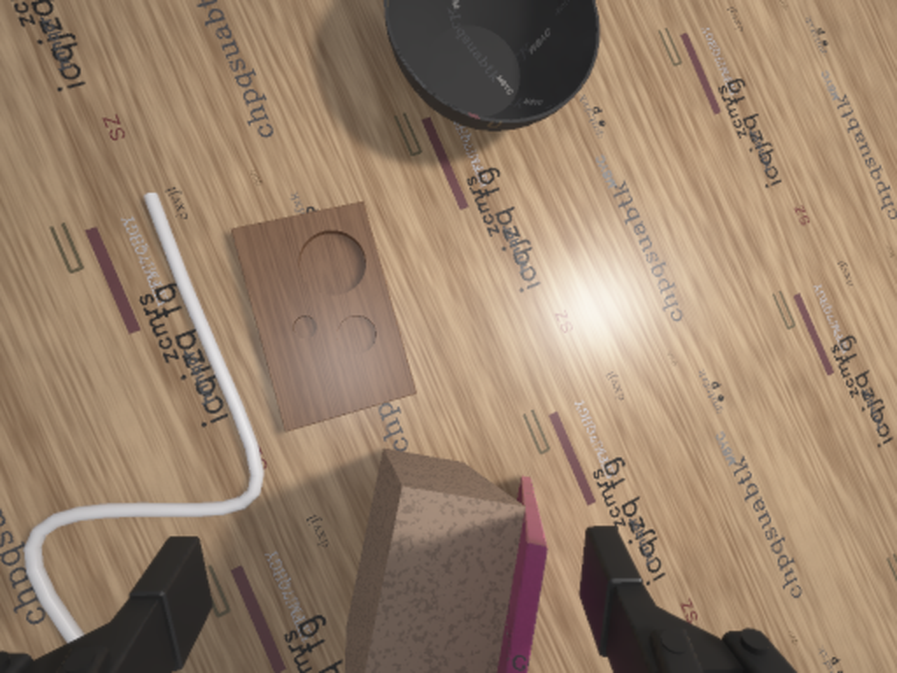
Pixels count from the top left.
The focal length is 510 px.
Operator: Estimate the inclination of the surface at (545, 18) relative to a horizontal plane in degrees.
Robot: 58
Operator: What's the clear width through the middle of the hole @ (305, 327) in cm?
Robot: 1.2
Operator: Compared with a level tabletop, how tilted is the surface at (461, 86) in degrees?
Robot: 0
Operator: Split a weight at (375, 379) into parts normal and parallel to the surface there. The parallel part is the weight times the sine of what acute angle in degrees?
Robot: 0
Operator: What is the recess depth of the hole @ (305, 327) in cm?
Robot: 0.4
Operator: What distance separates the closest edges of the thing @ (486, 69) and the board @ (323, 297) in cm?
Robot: 5.9
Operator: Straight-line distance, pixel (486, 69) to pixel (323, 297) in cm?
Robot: 16.4
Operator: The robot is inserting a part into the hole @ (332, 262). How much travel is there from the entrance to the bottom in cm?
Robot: 0.6
